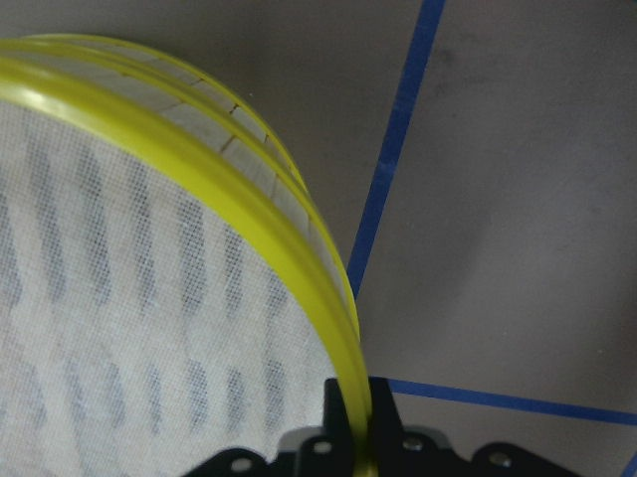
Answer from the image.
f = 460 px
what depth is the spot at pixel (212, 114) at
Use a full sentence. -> In this image, the depth of the spot at pixel (212, 114) is roughly 14.5 cm.
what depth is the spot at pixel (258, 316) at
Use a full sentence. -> In this image, the depth of the spot at pixel (258, 316) is roughly 14.9 cm.
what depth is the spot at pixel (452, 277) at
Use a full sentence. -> In this image, the depth of the spot at pixel (452, 277) is roughly 26.5 cm.
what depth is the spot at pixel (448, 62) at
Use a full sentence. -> In this image, the depth of the spot at pixel (448, 62) is roughly 21.8 cm.
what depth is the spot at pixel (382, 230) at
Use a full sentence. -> In this image, the depth of the spot at pixel (382, 230) is roughly 25.1 cm.
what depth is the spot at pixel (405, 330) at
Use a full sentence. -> In this image, the depth of the spot at pixel (405, 330) is roughly 27.8 cm.
